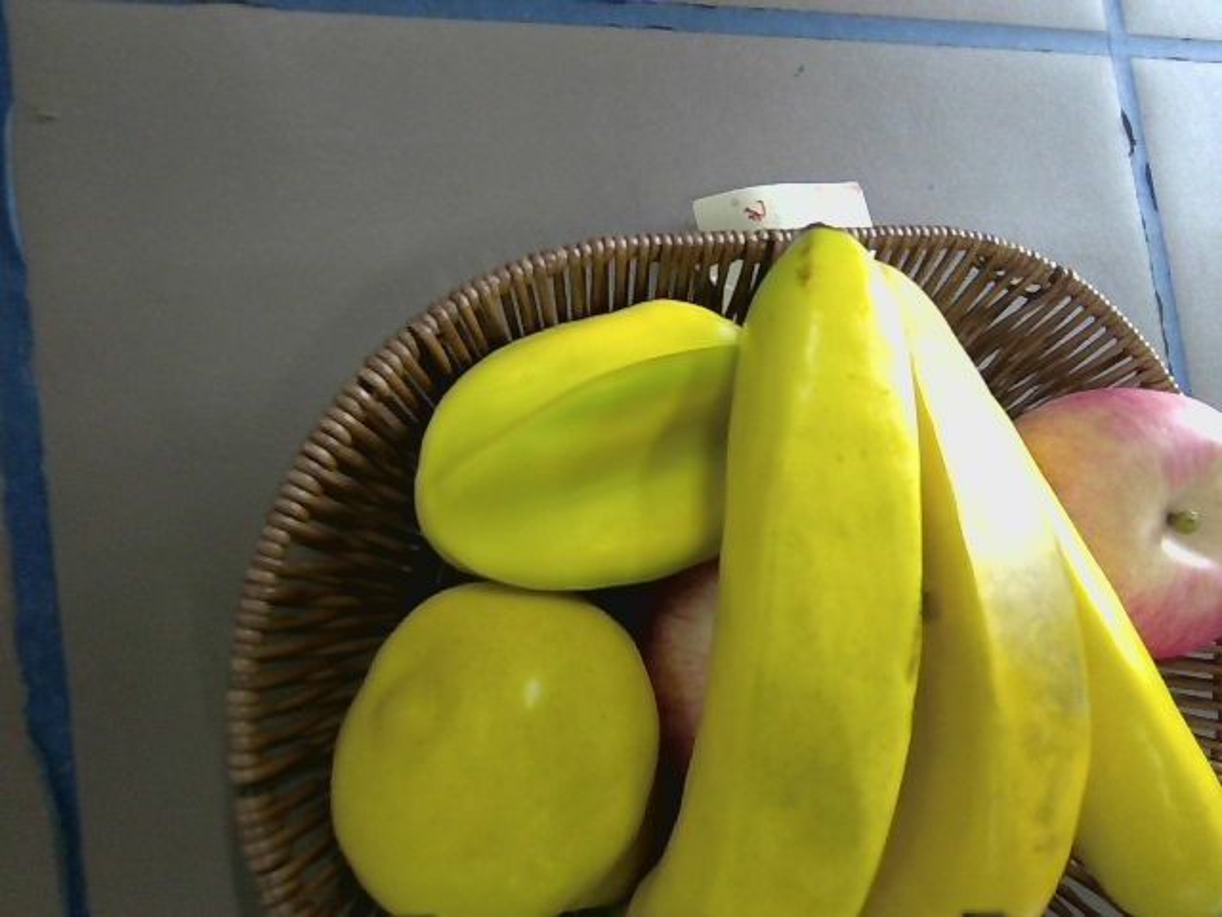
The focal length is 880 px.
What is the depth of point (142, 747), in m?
0.22
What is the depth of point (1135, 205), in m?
0.36
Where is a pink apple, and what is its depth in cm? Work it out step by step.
Location: (676, 644)
Endpoints: (661, 748), (687, 571)
Span in pixels = sqrt((687 - 661)**2 + (748 - 571)**2) = 179 px
Actual span ~ 4.2 cm
Distance from the camera = focal length * actual span / span in pixels = 880 * 4.2 / 179 = 20.6 cm
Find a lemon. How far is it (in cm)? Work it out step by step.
Location: (499, 740)
Endpoints: (337, 749), (655, 749)
Span in pixels = 655 - 337 = 318 px
Actual span ~ 7.0 cm
Distance from the camera = focal length * actual span / span in pixels = 880 * 7.0 / 318 = 19.4 cm
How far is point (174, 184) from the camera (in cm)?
23.8
